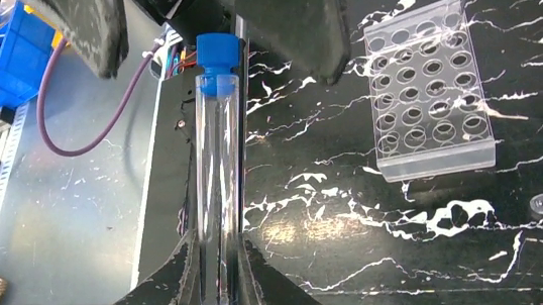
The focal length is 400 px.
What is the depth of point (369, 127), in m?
0.345
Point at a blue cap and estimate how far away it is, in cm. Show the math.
Location: (218, 49)
Edge pixels: (198, 64), (238, 64)
Size in pixels = 238 - 198 = 40 px
Real size: about 1.2 cm
Distance = focal length * real size / size in pixels = 400 * 1.2 / 40 = 12.0 cm
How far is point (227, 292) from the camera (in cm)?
12.3
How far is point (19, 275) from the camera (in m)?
0.556
